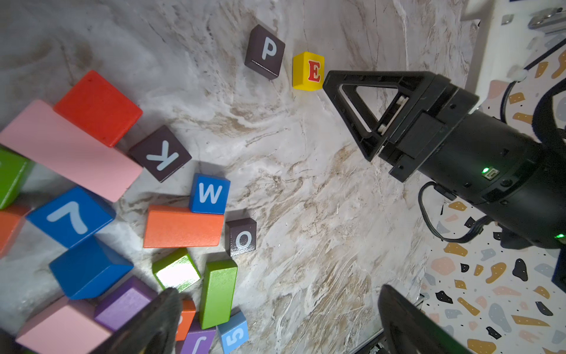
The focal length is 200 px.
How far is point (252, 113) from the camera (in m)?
0.195
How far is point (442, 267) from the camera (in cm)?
62.3
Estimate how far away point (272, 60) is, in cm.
18.1
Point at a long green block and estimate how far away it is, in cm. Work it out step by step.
Location: (219, 283)
Opposite edges: (202, 292), (232, 296)
Size in pixels = √((232 - 202)² + (296 - 292)²) = 30 px
Actual size ≈ 3.1 cm
Depth = focal length · actual size / size in pixels = 200 · 3.1 / 30 = 20.7 cm
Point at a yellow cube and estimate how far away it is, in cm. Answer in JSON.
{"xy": [307, 62], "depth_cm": 19.8}
